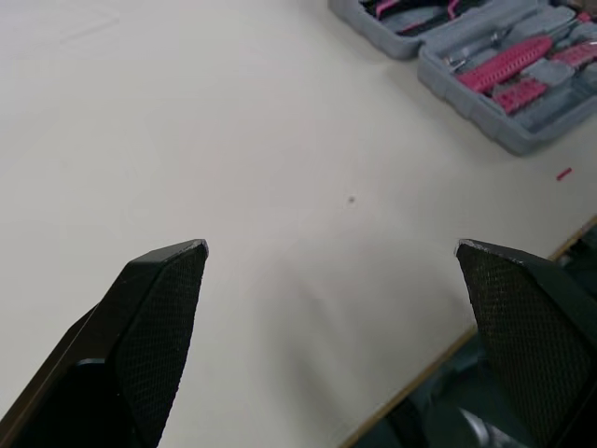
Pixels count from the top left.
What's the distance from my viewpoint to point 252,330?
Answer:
188 mm
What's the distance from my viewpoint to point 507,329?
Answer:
78 mm
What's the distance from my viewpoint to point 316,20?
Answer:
323 mm
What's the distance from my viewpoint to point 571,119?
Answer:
244 mm
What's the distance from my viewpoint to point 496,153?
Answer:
250 mm
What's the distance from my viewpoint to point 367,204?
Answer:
231 mm
